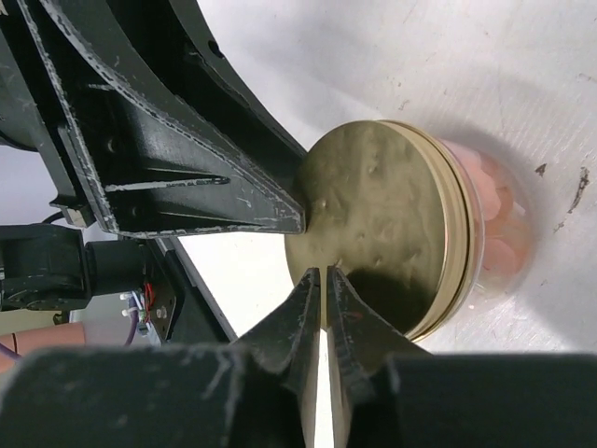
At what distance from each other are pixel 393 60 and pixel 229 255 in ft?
0.682

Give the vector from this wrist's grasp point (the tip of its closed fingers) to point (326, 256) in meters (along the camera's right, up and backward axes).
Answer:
(0.001, 0.007, -0.006)

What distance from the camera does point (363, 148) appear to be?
0.139m

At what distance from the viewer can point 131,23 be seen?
6.46 inches

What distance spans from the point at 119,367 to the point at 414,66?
7.95 inches

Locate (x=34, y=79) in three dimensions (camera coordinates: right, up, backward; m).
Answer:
(-0.094, 0.051, -0.150)

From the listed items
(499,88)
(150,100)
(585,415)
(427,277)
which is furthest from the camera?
(499,88)

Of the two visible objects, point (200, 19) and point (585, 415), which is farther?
point (200, 19)

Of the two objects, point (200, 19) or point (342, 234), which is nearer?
point (342, 234)

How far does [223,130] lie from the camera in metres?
0.183

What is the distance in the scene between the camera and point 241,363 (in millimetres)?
34

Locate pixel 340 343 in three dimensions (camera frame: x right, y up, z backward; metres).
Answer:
(0.009, -0.024, -0.081)

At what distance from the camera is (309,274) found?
13.2 cm

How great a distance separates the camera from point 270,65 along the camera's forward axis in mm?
296

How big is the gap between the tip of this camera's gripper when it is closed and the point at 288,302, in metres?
0.044

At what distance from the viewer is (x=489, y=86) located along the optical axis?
16.9 centimetres

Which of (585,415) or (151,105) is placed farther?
(151,105)

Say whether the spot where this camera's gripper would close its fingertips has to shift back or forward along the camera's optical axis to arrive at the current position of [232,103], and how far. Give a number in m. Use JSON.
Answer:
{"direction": "forward", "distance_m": 0.027}

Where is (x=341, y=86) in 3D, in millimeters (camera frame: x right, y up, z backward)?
(26, 82, -239)

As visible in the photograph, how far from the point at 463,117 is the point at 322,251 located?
0.299 feet

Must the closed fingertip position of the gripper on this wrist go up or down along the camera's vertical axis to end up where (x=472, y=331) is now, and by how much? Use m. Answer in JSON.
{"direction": "down", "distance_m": 0.030}

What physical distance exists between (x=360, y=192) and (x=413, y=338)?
52 millimetres

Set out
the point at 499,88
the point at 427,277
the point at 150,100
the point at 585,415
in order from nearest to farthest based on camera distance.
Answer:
the point at 585,415 < the point at 427,277 < the point at 150,100 < the point at 499,88

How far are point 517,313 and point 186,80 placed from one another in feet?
0.564

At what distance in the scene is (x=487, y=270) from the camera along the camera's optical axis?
16.2 centimetres

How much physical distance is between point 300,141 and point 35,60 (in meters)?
0.154

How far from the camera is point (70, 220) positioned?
0.174 metres
